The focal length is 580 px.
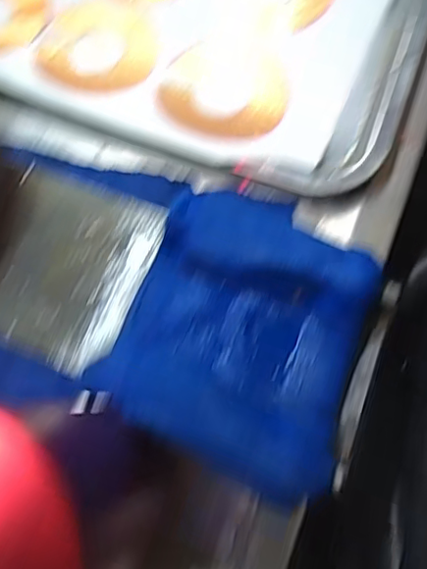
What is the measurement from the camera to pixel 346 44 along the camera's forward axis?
0.36 metres

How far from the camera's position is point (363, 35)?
0.36 metres

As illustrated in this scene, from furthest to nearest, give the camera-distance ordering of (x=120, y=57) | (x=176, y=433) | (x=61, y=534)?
1. (x=120, y=57)
2. (x=176, y=433)
3. (x=61, y=534)

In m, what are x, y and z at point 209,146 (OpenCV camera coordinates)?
(-0.002, -0.082, 0.338)

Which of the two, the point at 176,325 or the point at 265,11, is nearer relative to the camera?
the point at 176,325

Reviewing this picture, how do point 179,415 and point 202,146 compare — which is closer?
point 179,415

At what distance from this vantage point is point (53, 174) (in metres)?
0.36

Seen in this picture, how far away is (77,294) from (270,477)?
5.56 inches

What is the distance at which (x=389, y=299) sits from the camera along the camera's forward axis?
30.7 centimetres

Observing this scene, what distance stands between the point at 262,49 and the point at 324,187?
0.11m

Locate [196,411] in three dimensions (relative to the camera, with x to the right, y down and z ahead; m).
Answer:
(-0.008, 0.059, 0.298)

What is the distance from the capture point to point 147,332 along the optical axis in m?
0.31

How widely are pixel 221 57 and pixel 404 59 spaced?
0.12 m

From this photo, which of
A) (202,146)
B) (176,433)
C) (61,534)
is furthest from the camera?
(202,146)

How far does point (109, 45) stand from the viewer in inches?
14.77

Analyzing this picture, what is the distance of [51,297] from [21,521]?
19.1 cm

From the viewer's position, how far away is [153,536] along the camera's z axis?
1.019ft

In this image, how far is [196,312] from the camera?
312 mm

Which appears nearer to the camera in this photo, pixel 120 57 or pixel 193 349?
pixel 193 349

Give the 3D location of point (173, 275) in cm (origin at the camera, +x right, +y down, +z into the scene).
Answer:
(-2.2, -0.6, 31.7)

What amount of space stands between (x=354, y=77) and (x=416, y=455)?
228 millimetres

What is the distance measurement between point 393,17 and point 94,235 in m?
0.24

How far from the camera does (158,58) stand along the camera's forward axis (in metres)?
0.38
